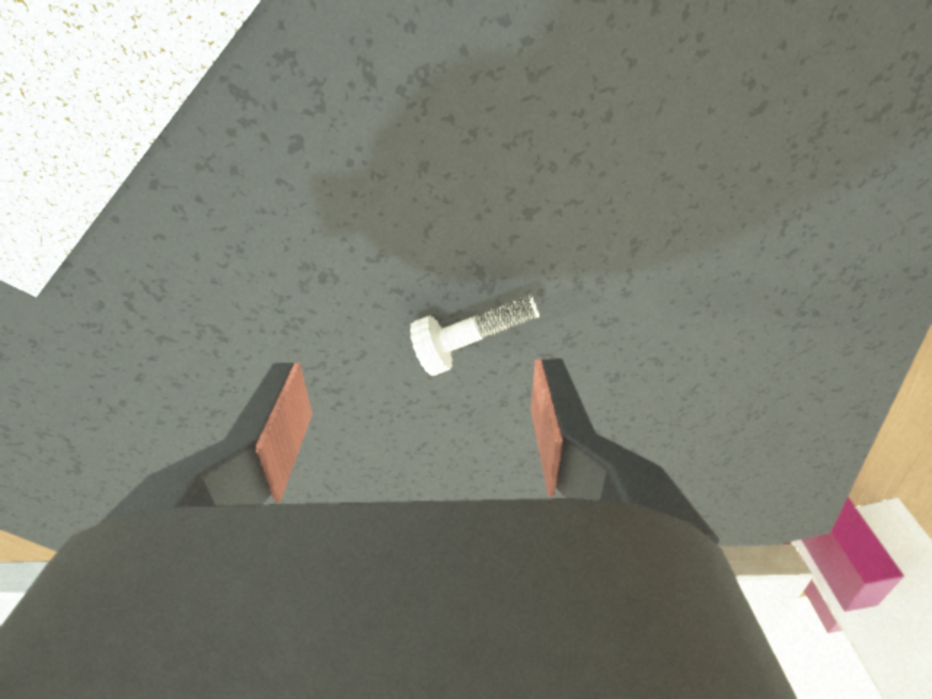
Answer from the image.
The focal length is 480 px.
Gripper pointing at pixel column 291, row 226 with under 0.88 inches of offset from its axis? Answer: No.
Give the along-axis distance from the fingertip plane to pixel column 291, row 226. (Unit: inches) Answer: Around 2.8 inches.
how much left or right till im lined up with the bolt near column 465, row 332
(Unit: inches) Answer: Right 0.5 inches.
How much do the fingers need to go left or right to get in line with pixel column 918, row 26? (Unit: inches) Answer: Right 5.9 inches.
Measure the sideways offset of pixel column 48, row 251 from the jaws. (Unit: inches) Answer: Left 5.2 inches.
